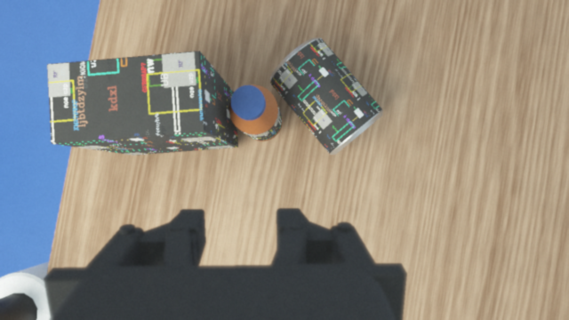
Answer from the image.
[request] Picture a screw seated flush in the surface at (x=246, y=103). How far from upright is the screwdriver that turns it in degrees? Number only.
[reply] 0
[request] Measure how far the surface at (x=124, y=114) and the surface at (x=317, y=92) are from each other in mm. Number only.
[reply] 192
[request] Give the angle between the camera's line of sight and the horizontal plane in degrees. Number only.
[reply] 86
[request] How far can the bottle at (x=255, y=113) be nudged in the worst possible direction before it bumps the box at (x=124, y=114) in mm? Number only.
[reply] 7
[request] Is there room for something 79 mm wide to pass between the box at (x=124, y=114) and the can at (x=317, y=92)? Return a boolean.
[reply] false
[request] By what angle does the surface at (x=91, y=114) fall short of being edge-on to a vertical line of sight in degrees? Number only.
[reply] 90
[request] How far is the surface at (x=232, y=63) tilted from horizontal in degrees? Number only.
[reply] 0
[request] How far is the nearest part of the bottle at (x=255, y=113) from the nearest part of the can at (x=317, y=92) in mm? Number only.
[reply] 9
